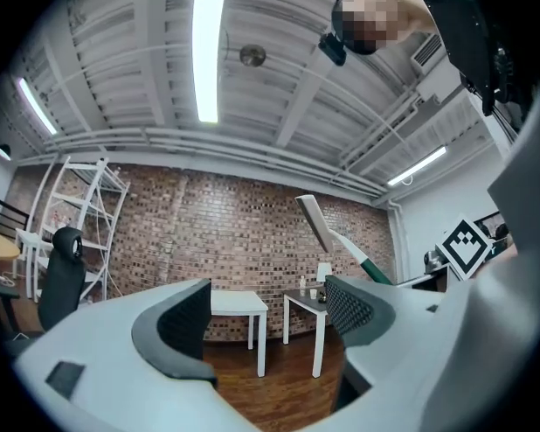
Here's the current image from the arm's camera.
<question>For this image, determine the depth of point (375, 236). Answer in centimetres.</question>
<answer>~264.6 cm.</answer>
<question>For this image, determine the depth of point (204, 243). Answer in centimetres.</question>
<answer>~155.2 cm.</answer>
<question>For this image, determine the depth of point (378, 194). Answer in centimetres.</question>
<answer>~275.7 cm.</answer>
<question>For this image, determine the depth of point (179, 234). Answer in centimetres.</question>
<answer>~147.7 cm.</answer>
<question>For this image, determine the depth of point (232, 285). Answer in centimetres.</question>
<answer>~149.6 cm.</answer>
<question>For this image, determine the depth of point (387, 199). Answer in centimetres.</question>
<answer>~257.4 cm.</answer>
